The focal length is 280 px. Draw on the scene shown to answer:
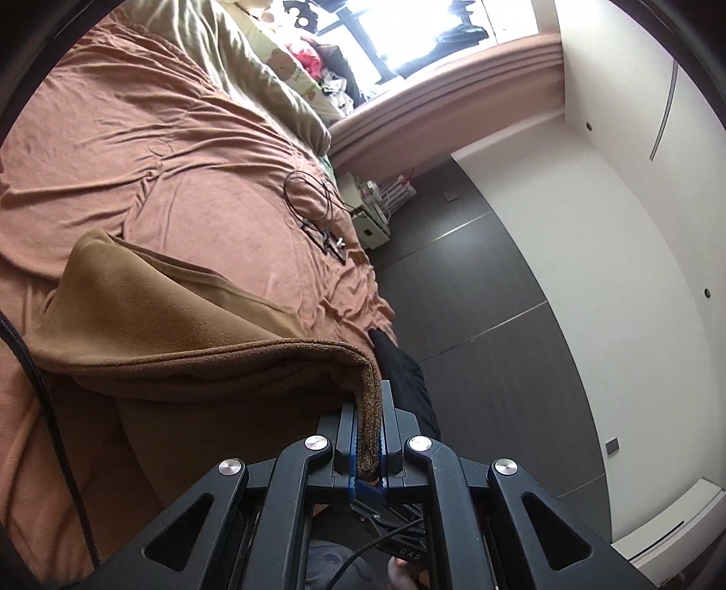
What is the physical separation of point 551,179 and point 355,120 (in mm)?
1386

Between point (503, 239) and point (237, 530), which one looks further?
point (503, 239)

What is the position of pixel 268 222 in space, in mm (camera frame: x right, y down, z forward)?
(-213, -207, 571)

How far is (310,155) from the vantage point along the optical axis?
3.116 ft

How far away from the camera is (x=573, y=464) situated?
104.8cm

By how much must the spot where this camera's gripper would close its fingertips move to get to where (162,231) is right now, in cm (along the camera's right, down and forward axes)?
(-27.8, -15.0, 16.8)

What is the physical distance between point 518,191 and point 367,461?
6.659ft

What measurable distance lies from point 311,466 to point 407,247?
189.3cm

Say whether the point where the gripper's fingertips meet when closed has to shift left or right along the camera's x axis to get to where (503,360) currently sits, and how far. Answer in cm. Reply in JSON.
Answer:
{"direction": "right", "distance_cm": 77.8}

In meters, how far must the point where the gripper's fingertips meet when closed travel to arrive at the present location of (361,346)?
0.537

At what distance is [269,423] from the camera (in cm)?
11.8

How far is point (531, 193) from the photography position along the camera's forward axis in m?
1.524

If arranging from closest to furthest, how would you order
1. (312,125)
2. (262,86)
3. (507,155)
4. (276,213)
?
(276,213), (262,86), (312,125), (507,155)

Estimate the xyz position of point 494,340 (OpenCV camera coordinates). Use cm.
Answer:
(74.0, 14.1, 146.3)

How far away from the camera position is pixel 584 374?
1.158 meters

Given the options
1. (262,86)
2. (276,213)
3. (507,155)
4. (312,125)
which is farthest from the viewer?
(507,155)

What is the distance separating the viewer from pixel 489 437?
1.332 m

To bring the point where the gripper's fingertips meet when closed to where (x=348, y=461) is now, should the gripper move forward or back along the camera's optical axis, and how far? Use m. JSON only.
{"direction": "back", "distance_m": 0.057}

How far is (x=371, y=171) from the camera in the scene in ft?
5.703

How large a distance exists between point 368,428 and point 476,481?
0.136 ft

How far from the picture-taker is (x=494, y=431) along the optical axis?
132.5 centimetres

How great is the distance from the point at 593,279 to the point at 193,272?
6.034 feet

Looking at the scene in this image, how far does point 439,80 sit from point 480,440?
6.806ft

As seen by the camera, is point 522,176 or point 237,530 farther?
point 522,176

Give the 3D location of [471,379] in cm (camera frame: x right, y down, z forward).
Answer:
(60.4, 36.1, 147.3)

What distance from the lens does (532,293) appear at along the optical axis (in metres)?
1.413

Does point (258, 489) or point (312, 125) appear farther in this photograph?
point (312, 125)
